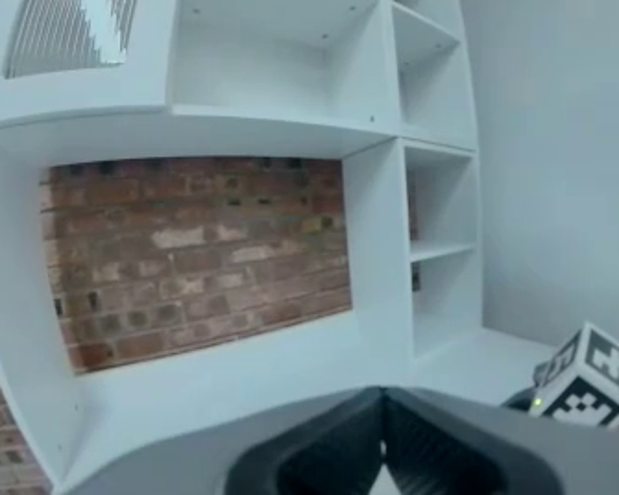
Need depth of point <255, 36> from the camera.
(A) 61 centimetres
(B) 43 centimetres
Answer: (A) 61 centimetres
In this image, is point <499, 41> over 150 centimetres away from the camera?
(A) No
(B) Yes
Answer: (A) No
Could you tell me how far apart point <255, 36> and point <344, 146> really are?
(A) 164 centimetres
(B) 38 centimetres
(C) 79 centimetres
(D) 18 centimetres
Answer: (B) 38 centimetres
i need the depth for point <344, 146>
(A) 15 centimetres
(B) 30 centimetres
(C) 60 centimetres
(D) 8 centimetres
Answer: (C) 60 centimetres
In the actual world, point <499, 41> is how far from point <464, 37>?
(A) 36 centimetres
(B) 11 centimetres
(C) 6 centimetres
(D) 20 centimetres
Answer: (A) 36 centimetres
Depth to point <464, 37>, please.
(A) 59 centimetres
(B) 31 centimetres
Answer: (A) 59 centimetres
